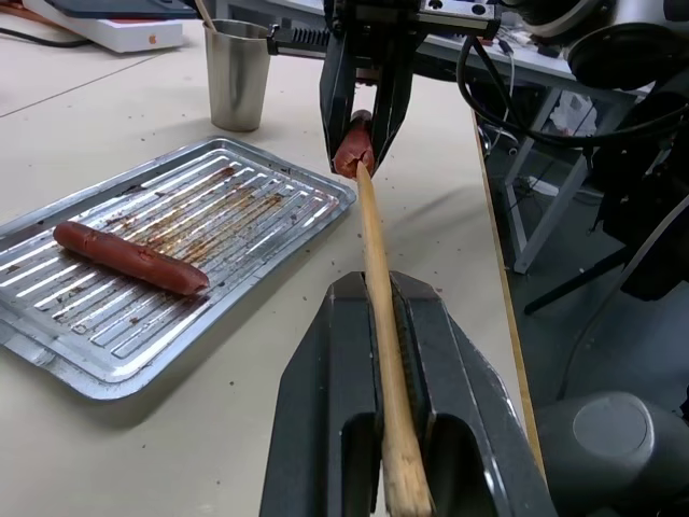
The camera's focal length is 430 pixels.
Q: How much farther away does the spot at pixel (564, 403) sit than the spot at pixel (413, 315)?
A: 30.5 cm
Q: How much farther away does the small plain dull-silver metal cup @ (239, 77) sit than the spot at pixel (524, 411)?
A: 17.4 cm
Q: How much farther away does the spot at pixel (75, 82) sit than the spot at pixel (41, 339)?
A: 25.4 cm
